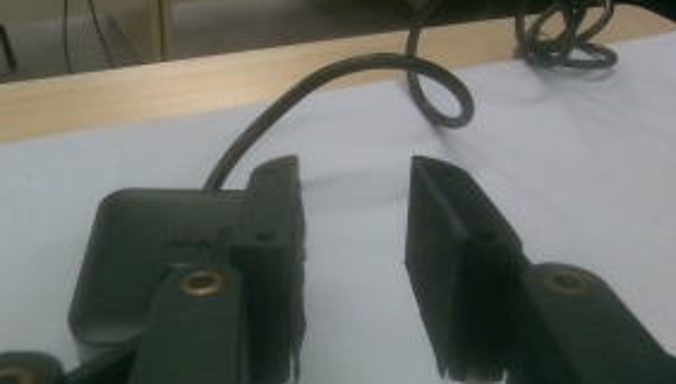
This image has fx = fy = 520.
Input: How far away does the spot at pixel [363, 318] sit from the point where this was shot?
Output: Estimated at 8.8 in.
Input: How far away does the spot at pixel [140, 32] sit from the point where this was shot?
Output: Estimated at 56.4 in.
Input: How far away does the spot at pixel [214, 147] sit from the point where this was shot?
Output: Estimated at 11.3 in.
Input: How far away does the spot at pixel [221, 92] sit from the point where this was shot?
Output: Estimated at 14.3 in.
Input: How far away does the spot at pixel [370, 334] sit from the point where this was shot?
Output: Estimated at 8.5 in.
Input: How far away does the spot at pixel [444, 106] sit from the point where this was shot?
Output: Estimated at 13.9 in.
